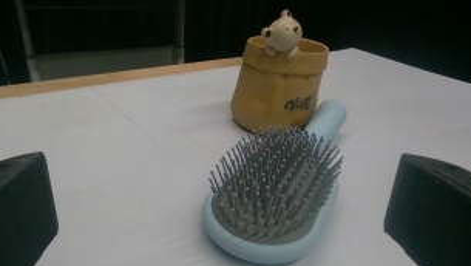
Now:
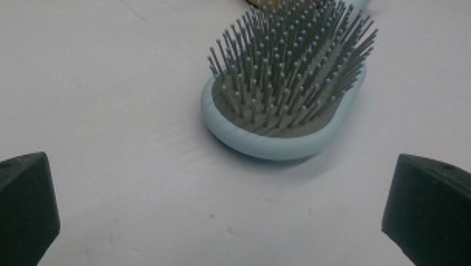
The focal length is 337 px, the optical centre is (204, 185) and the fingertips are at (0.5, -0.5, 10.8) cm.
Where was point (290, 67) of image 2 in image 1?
[275, 188]
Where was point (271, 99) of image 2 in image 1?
[260, 213]
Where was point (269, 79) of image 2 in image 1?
[258, 198]
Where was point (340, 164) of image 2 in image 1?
out of view
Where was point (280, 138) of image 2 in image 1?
[269, 245]
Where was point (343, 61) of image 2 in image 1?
[316, 183]
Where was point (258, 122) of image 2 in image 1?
[250, 231]
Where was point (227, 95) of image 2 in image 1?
[224, 207]
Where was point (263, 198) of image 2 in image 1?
out of view
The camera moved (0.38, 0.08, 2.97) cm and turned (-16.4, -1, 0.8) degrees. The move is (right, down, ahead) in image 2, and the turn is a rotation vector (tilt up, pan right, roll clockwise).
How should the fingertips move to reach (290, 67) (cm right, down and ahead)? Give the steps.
Match in image 1: (275, 188)
Lens distortion: small
Without the rotation = (275, 188) rotated by (16.4, 1, -0.8) degrees = (284, 88)
Parallax in y = 88 - 67 = 21 px
Pixels from centre = 88 - 185 = -97 px
Depth = (focal length * move down - pixels from centre * move ahead) / parallax = (337 * 0.08 - (-97) * 2.97) / 21 = (26.96 - (-288.09)) / 21 = 315.05 / 21 = 15.0 cm
Right of the camera = (x - centre x) * depth / focal length = (290 - 204) * 15.0 / 337 = 3.8 cm
Down from the camera = (y - centre y) * depth / focal length = (67 - 185) * 15.0 / 337 = -5.3 cm
Offset = (right, down, depth) - fingertips = (3.8, -5.3, 15.0) - (0.5, -0.5, 10.8) = (3.3, -4.8, 4.2) cm
Is that point where the fingertips would close? no
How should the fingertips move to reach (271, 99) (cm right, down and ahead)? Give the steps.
Match in image 1: (260, 213)
Lens distortion: small
Without the rotation = (260, 213) rotated by (16.4, 1, -0.8) degrees = (267, 115)
Parallax in y = 115 - 99 = 16 px
Pixels from centre = 115 - 185 = -70 px
Depth = (focal length * move down - pixels from centre * move ahead) / parallax = (337 * 0.08 - (-70) * 2.97) / 16 = (26.96 - (-207.9)) / 16 = 234.86 / 16 = 14.7 cm
Right of the camera = (x - centre x) * depth / focal length = (271 - 204) * 14.7 / 337 = 2.9 cm
Down from the camera = (y - centre y) * depth / focal length = (99 - 185) * 14.7 / 337 = -3.8 cm
Offset = (right, down, depth) - fingertips = (2.9, -3.8, 14.7) - (0.5, -0.5, 10.8) = (2.4, -3.3, 3.9) cm
Is that point where the fingertips would close? no
